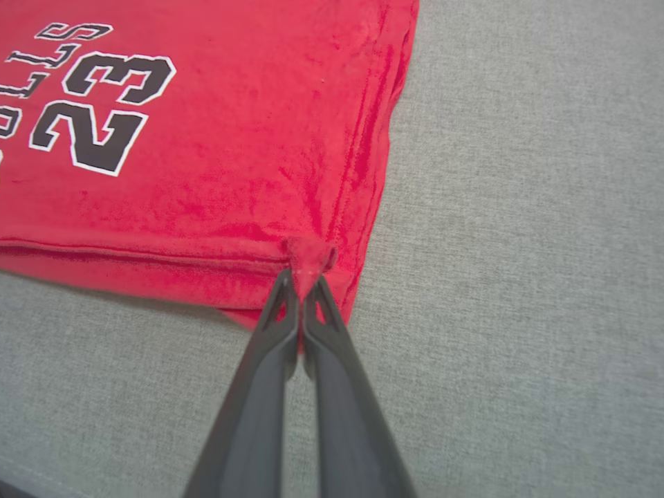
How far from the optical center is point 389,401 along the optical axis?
0.492 feet

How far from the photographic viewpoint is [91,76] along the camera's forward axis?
21.3 cm

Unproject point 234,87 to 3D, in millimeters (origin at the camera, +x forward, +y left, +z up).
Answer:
(207, 61, 102)

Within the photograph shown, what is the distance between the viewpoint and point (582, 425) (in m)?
0.146

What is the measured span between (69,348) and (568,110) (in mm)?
302

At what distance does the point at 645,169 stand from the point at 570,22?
122 millimetres

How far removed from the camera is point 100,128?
0.195m

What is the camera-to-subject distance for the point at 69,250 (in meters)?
0.164

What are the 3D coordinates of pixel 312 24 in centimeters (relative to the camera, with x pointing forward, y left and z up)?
(23.0, 1.3, 15.3)

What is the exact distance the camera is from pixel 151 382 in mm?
154

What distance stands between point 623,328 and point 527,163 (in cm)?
8.8

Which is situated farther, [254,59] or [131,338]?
[254,59]

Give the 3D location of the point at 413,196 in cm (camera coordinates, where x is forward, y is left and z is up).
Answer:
(18.2, -4.1, 2.7)

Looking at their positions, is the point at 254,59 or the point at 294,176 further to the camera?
the point at 254,59

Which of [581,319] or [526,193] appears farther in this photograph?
[526,193]

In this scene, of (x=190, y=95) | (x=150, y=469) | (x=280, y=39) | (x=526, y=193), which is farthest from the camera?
(x=280, y=39)

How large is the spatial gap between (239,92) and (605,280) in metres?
0.216

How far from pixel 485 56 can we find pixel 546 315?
16.2cm

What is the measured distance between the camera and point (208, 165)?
184 mm

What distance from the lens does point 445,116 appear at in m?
0.201

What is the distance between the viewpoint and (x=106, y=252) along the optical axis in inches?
6.41

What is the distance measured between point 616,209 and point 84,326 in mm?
275

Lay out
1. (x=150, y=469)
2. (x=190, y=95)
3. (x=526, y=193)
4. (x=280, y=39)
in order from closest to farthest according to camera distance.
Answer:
(x=150, y=469)
(x=526, y=193)
(x=190, y=95)
(x=280, y=39)
